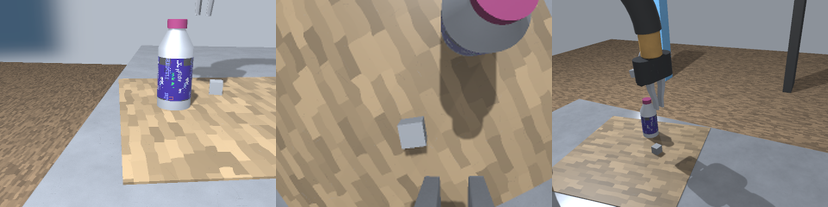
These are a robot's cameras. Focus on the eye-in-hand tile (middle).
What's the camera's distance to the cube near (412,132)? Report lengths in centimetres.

About 22 centimetres.

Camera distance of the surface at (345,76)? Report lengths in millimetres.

Somewhere near 241 millimetres.

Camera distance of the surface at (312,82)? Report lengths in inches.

10 inches, roughly.

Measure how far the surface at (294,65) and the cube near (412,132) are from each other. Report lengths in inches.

Straight line: 6 inches.

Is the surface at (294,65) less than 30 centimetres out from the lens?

yes

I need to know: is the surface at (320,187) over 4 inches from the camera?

yes

